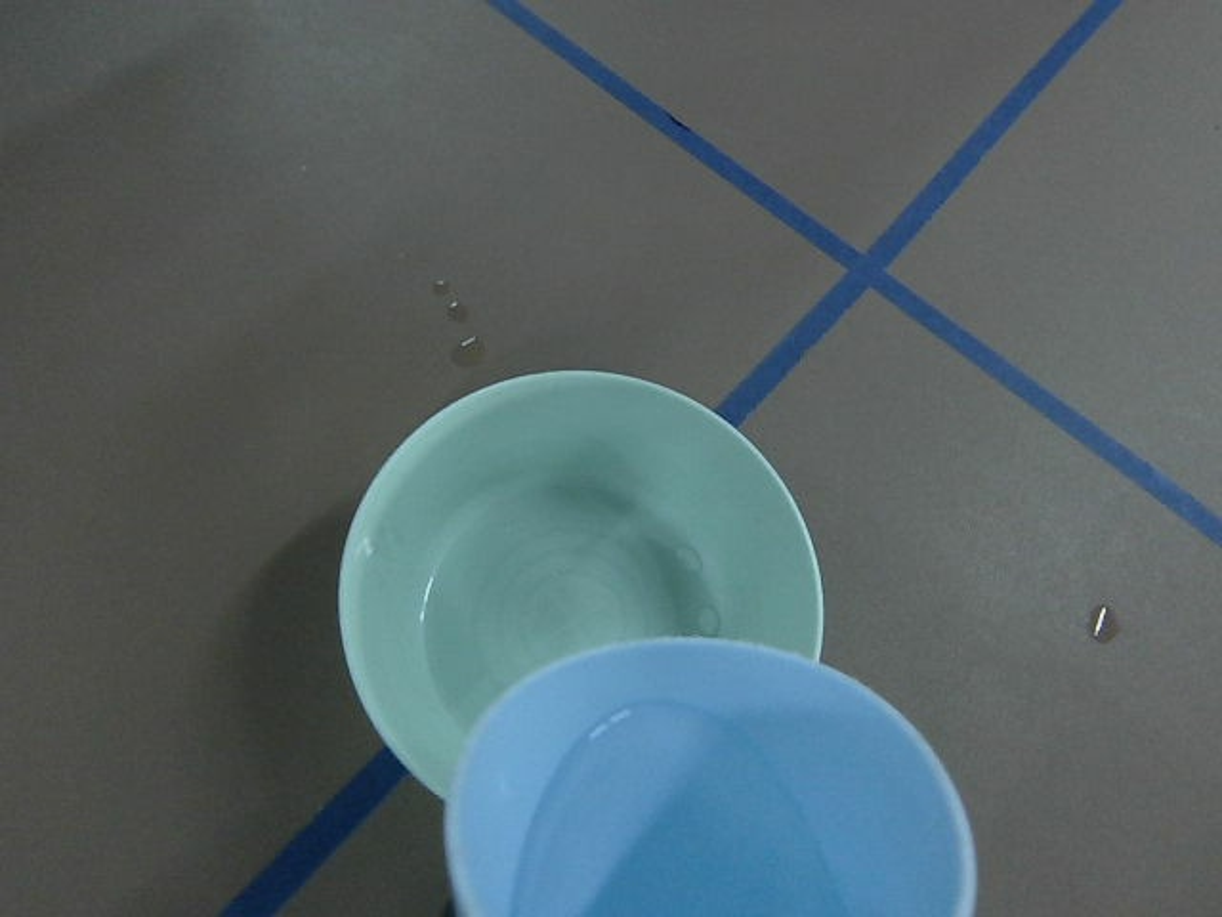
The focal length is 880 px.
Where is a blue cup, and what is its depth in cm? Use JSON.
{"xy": [676, 774], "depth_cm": 15.6}
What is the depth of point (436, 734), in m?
0.227
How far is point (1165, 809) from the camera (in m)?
0.258
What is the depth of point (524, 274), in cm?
30.7
